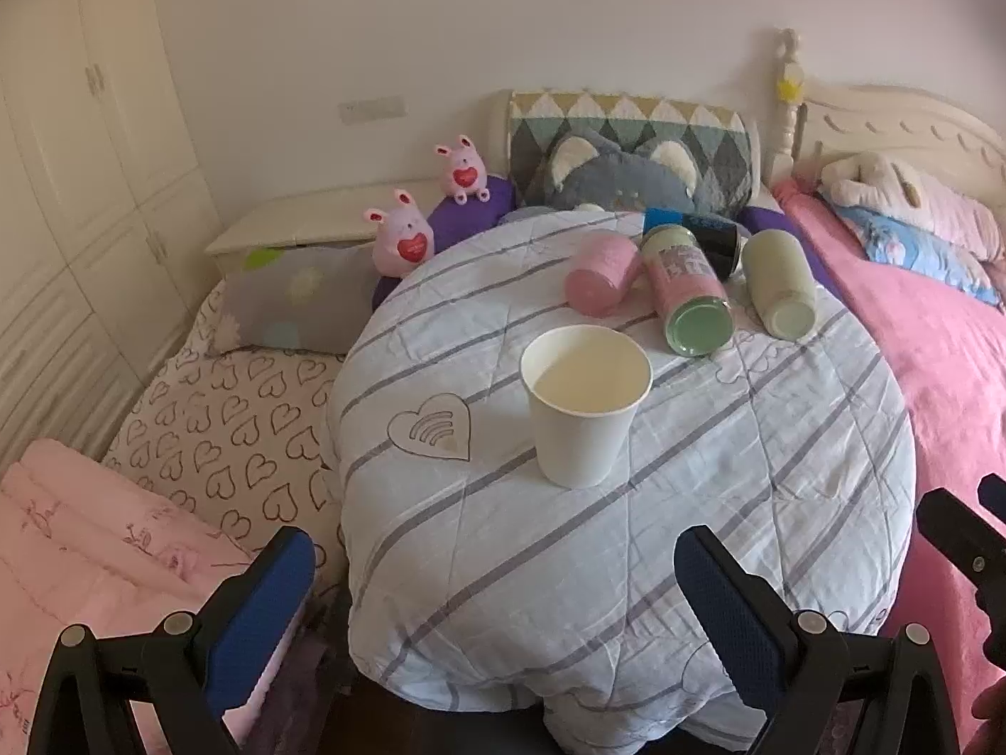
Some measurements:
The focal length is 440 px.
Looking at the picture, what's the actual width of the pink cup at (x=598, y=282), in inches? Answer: 2.2 in
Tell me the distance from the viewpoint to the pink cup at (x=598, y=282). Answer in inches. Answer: 14.7 in
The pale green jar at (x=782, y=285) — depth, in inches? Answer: 13.2 in
